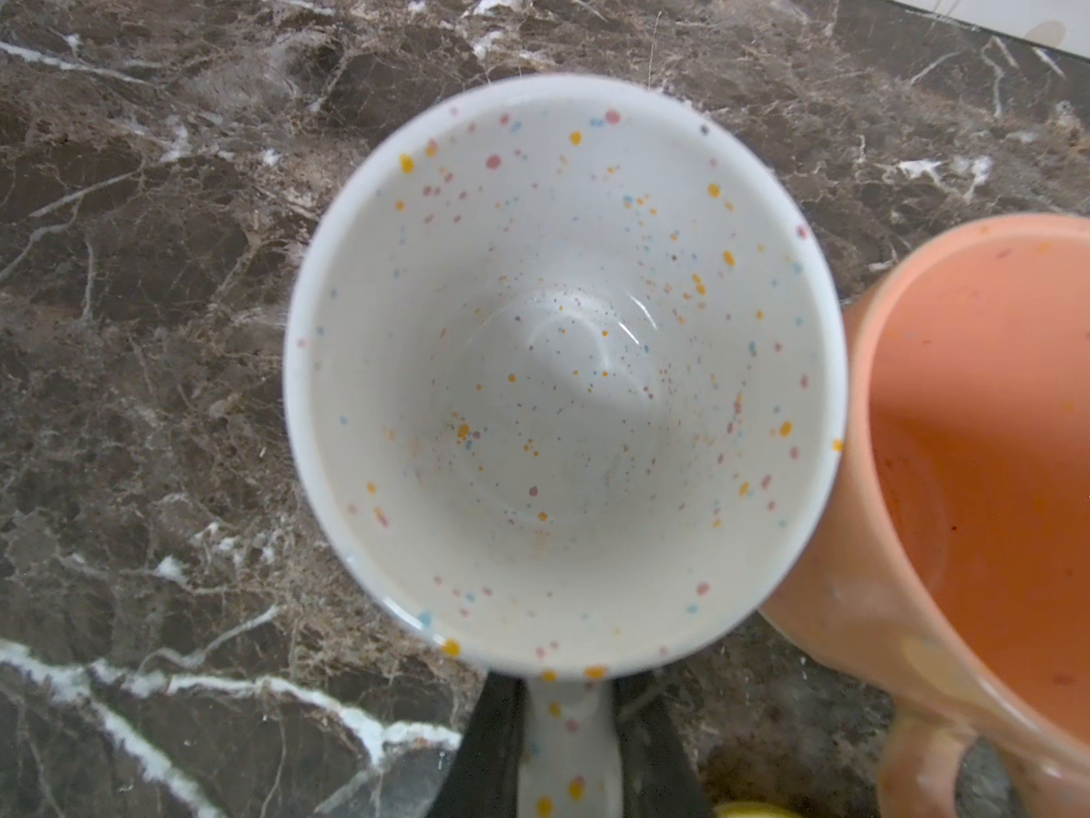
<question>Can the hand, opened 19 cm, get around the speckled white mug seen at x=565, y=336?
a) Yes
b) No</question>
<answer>a</answer>
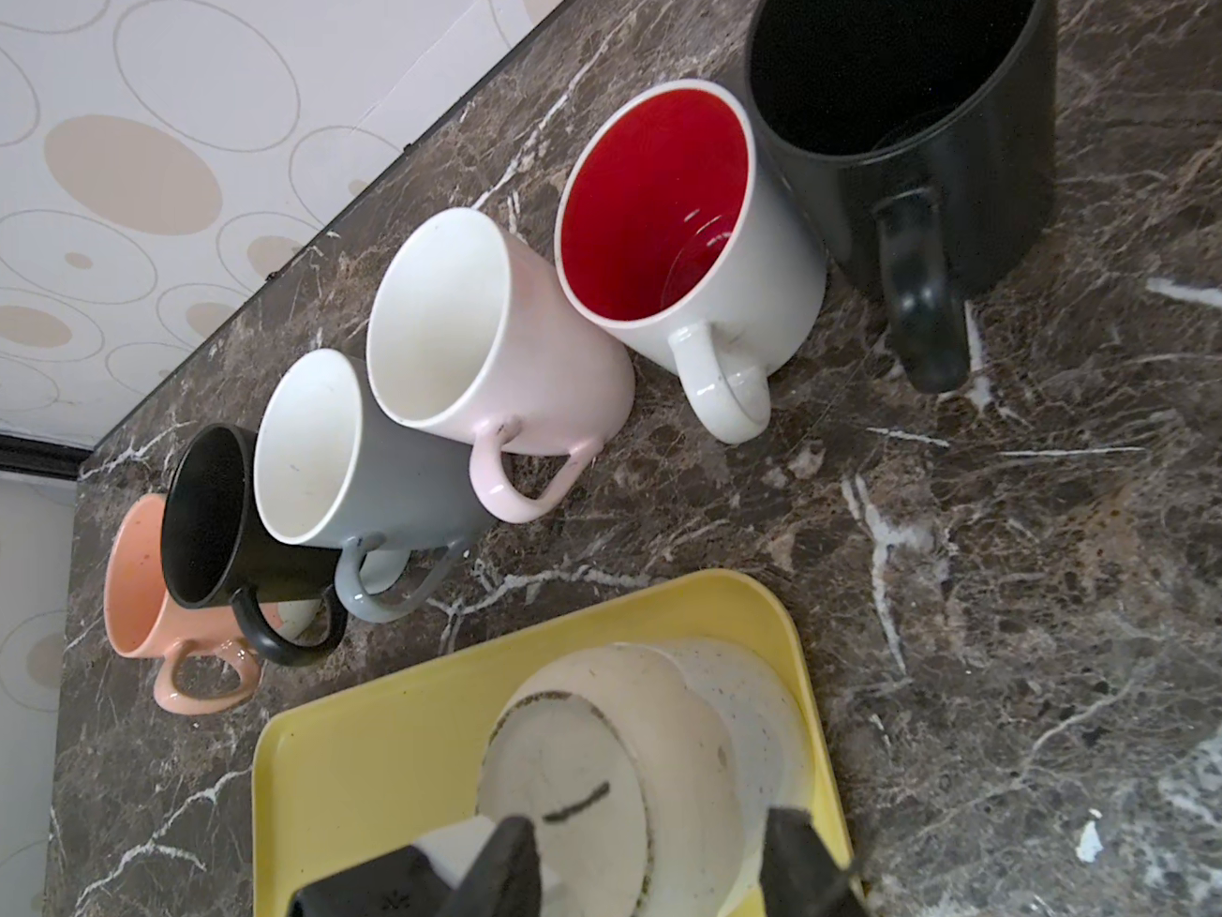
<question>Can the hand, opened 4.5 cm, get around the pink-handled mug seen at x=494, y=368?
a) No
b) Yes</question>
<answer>a</answer>
